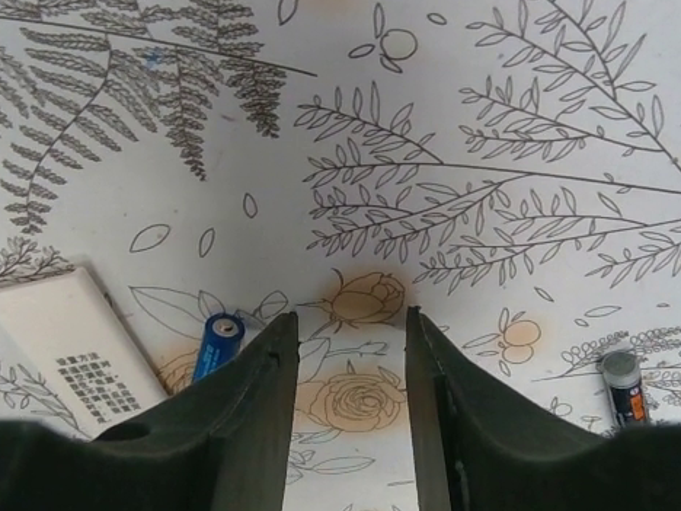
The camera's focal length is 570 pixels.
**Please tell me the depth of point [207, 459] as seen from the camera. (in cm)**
Approximately 6.3 centimeters.

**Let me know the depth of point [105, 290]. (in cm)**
I'd estimate 14.6 centimeters.

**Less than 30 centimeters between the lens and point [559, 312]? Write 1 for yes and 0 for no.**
1

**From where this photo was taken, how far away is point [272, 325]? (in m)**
0.133 meters from the camera.

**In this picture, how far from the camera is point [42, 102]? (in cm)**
Roughly 11.8 centimeters.

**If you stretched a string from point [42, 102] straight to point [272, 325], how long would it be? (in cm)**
I get 6.7 centimeters.

